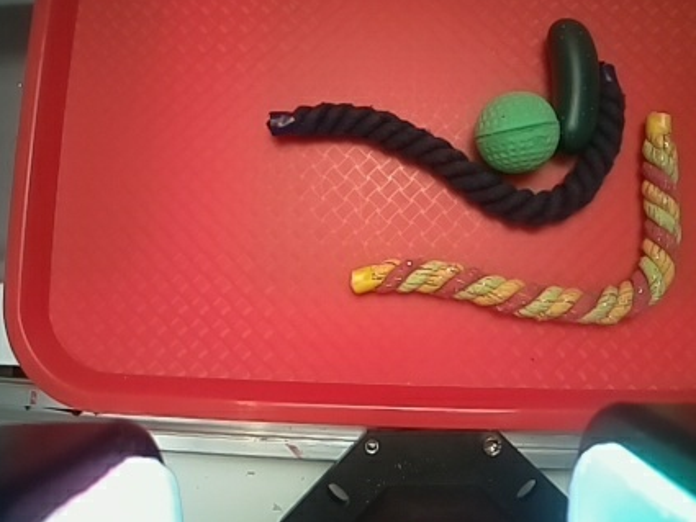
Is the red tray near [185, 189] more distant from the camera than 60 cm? no
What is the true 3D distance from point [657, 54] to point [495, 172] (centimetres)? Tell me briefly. 11.7 cm or so.
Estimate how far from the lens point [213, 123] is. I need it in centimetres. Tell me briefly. Its depth is about 30.3 cm.
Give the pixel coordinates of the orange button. I can't find the orange button in this picture.
